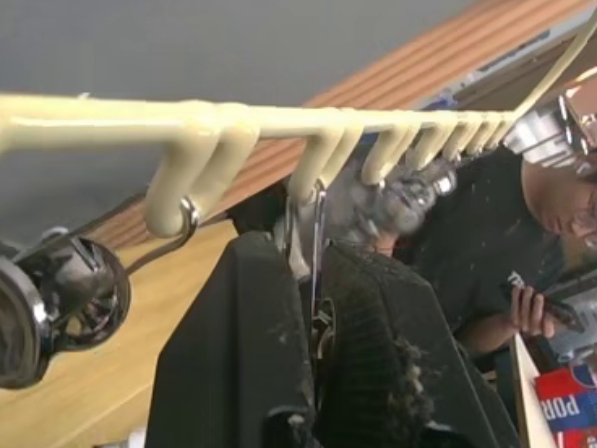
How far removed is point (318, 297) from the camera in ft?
0.285

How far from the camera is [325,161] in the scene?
0.340ft

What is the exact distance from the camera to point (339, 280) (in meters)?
0.084

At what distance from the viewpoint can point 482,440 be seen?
0.062 meters

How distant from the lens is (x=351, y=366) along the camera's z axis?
0.246ft

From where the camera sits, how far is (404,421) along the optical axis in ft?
0.207

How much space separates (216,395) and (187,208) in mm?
40

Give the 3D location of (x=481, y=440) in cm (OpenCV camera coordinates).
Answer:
(1.7, 2.0, 6.2)

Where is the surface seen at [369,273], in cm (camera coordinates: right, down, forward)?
(0.8, 0.6, 8.0)

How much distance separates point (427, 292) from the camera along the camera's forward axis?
0.258 feet

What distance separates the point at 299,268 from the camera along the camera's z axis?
0.091 metres

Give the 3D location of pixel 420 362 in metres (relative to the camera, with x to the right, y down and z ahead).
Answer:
(0.012, 0.014, 0.067)

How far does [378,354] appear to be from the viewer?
0.230ft
